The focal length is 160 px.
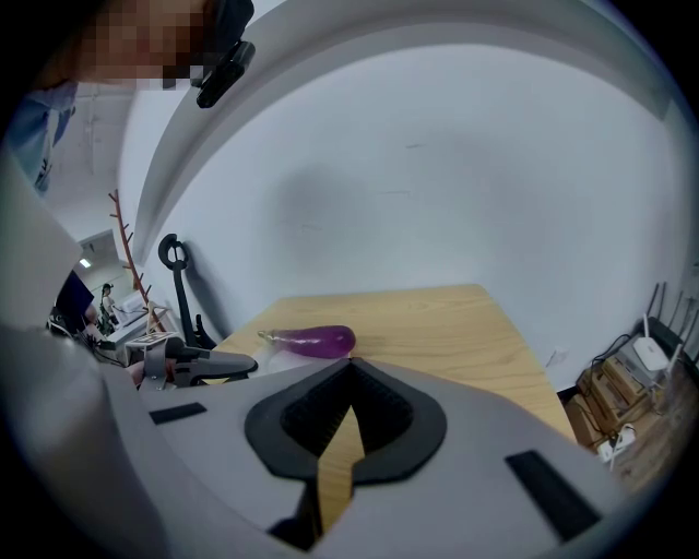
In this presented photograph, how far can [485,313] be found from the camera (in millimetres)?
232

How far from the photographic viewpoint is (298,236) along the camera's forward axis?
0.444 m

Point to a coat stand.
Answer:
[127,250]

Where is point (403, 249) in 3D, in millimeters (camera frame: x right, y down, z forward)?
(123, -67, 376)

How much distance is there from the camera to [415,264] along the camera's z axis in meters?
0.381

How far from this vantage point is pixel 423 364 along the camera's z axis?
0.596 ft

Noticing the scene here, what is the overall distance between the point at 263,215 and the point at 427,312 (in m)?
0.509

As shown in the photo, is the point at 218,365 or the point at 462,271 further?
the point at 462,271

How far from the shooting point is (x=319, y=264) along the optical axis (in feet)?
1.510

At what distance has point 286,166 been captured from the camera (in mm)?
372

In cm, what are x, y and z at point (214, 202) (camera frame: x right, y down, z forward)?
(-52.4, -28.8, 49.0)

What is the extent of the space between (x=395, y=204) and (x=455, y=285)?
0.241 meters

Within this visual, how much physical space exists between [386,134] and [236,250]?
0.607m

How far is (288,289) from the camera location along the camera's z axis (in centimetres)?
53.5

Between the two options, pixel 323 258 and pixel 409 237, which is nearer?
pixel 409 237

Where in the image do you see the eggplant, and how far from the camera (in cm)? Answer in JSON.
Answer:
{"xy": [312, 341], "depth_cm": 22.3}

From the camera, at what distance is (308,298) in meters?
0.494

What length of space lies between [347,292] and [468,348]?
0.333 metres

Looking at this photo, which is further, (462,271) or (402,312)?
(462,271)
